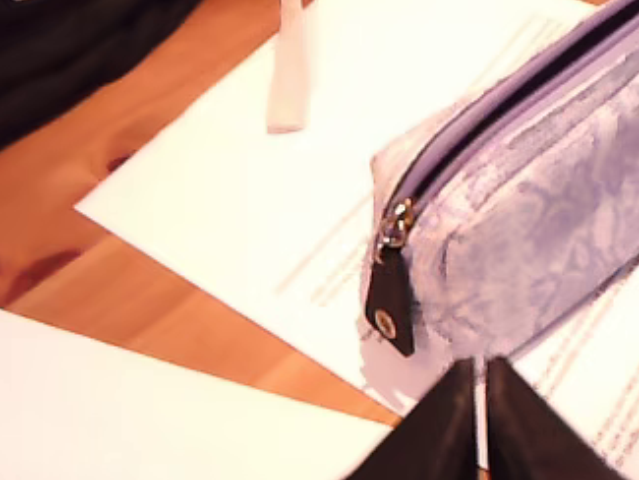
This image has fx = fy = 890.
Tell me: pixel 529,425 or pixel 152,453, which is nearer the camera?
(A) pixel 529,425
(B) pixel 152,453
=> A
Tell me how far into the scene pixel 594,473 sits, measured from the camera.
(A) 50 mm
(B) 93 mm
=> B
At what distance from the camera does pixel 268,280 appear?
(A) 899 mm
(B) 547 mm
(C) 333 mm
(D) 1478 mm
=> C
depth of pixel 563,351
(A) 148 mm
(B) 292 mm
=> B
